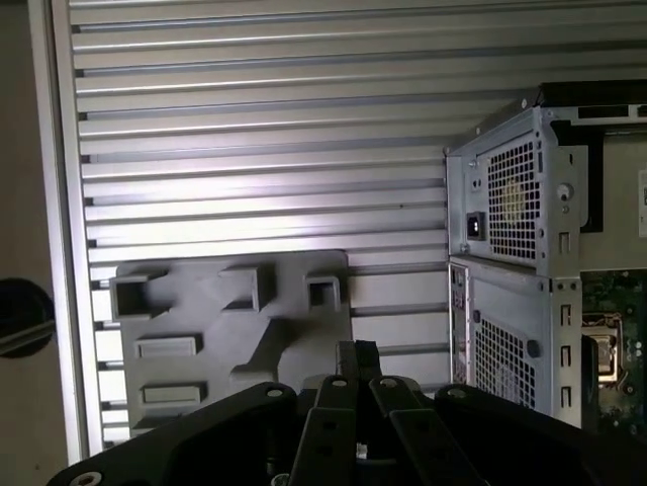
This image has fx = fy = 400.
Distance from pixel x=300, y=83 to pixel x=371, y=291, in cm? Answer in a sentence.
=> In the real scene, pixel x=371, y=291 and pixel x=300, y=83 are separated by 20.4 centimetres, point to point.
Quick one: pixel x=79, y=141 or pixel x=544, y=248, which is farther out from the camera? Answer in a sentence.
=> Between pixel x=79, y=141 and pixel x=544, y=248, the one that lies farther from the camera is pixel x=79, y=141.
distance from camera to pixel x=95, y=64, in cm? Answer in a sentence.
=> Pixel x=95, y=64 sits 37.0 centimetres from the camera.
